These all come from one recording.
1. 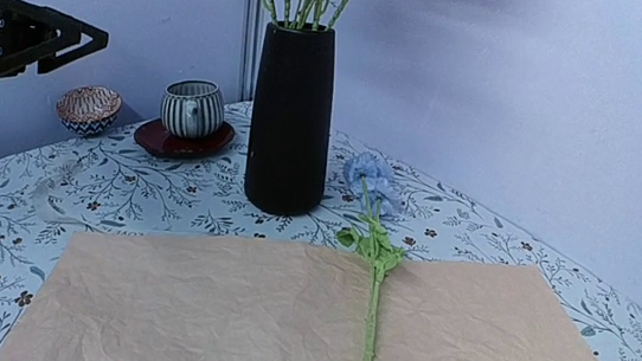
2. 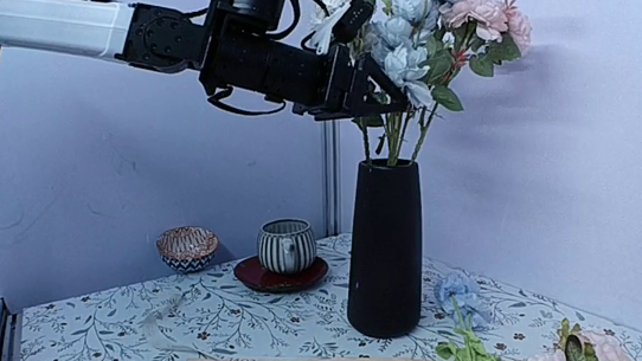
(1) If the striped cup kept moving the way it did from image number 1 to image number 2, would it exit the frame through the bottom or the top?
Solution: the bottom
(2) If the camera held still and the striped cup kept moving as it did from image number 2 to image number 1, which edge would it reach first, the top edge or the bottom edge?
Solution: the top edge
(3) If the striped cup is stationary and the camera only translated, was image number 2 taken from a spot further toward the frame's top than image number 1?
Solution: yes
